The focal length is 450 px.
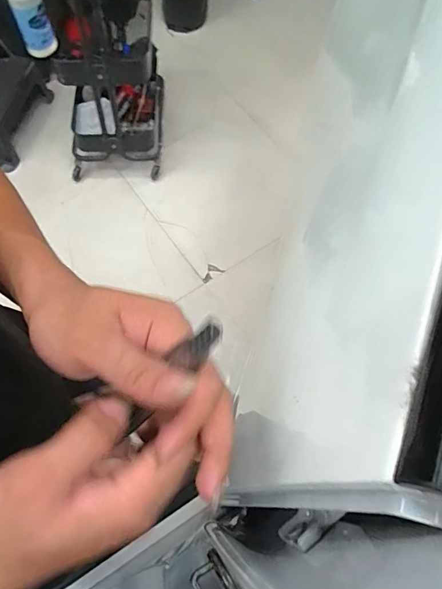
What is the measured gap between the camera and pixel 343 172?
1.894m

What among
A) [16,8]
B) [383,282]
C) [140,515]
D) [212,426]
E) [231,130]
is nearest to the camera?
[140,515]

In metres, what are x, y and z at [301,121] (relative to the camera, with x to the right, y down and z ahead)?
(0.342, -0.757, 2.092)

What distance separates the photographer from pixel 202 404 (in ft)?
0.722

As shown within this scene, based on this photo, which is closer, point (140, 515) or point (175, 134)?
point (140, 515)

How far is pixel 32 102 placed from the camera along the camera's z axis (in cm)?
206.8

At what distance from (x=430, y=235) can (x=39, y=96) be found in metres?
1.775

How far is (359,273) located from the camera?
6.154 feet

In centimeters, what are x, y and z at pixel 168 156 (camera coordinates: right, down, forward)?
(-23.1, -58.0, 193.3)

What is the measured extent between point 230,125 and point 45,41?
3.326 feet

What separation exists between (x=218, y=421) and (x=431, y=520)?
102 mm

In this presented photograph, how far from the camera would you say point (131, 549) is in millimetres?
816

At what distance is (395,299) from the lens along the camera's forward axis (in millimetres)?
1853

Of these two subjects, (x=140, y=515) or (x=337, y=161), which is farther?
(x=337, y=161)

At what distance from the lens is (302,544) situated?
270mm

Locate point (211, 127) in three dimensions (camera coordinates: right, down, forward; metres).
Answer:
(-0.060, -0.796, 2.225)

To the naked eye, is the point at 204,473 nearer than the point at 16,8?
Yes

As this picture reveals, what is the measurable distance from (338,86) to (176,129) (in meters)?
0.732

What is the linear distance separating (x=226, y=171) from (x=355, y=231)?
1.901 feet

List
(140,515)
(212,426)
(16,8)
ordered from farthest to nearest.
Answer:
(16,8) → (212,426) → (140,515)

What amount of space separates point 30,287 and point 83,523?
0.140 m

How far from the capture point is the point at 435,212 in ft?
5.663

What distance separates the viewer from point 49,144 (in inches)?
82.90
